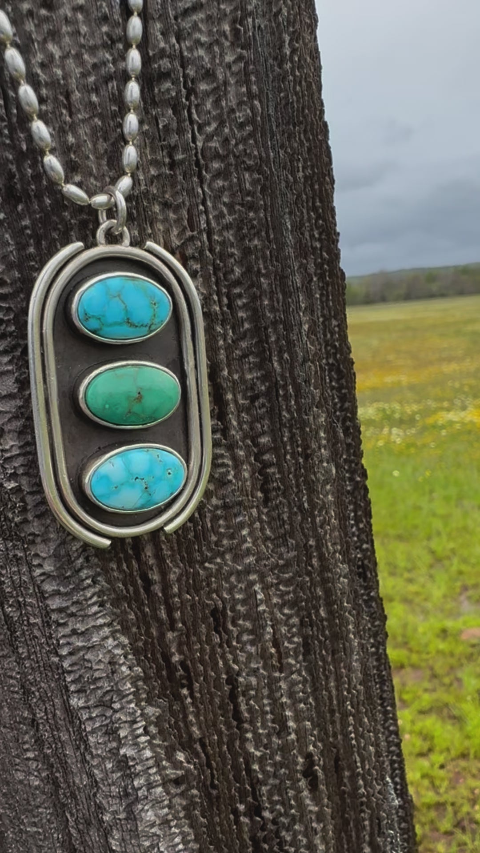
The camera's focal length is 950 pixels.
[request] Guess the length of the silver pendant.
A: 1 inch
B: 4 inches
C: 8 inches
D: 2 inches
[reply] D
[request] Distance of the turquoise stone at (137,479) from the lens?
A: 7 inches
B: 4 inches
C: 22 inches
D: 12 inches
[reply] A
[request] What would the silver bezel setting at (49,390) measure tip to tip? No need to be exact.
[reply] 2 inches
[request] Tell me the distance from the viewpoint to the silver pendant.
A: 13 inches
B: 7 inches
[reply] B
